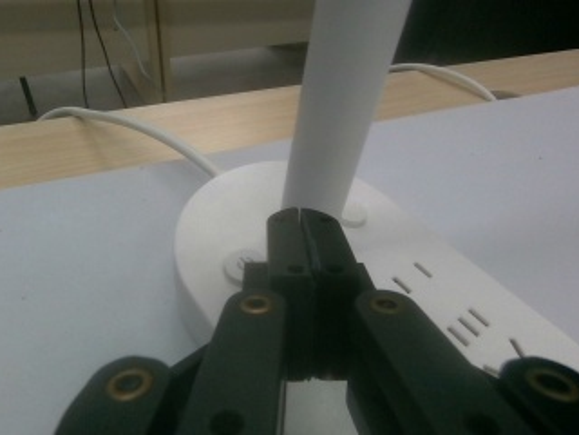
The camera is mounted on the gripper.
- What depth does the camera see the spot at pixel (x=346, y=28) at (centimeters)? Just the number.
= 9.3
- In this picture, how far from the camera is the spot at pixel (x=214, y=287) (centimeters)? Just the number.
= 13.3
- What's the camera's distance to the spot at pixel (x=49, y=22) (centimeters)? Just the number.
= 103.3
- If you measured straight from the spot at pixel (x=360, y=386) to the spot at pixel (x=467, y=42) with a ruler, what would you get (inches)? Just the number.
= 51.5
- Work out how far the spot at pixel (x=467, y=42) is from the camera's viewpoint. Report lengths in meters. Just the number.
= 1.162
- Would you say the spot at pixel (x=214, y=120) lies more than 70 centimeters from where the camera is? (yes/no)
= No
